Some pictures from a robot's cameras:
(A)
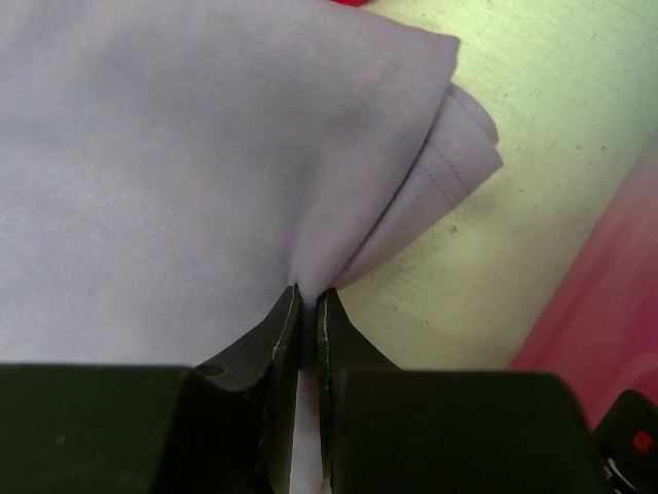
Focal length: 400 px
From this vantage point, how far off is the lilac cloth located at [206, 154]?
About 15.0 centimetres.
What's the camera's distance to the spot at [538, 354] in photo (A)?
About 14.1 centimetres.
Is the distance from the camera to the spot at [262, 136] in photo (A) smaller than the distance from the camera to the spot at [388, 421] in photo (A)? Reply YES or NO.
NO.
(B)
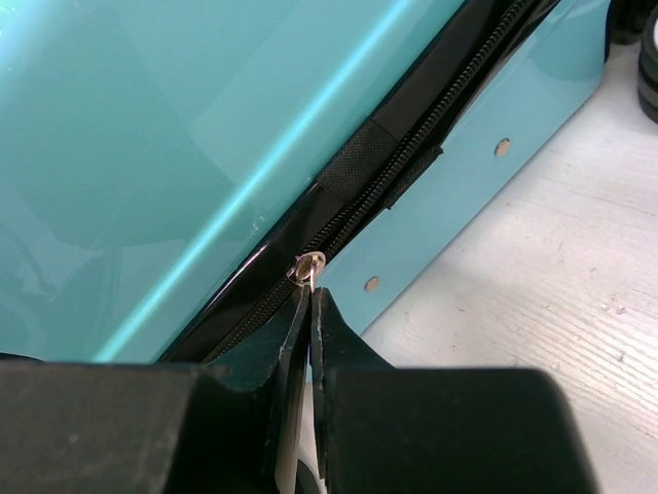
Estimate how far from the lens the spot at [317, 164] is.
About 14.1 centimetres.
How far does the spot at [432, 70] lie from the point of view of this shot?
About 13.8 centimetres.
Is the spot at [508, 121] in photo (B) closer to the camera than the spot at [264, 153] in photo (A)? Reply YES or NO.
NO.
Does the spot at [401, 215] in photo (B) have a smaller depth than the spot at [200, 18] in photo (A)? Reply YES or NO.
NO.
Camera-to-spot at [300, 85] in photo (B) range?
About 12.8 centimetres.
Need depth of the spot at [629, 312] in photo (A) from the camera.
About 12.6 centimetres.
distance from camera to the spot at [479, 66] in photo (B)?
About 14.4 centimetres.
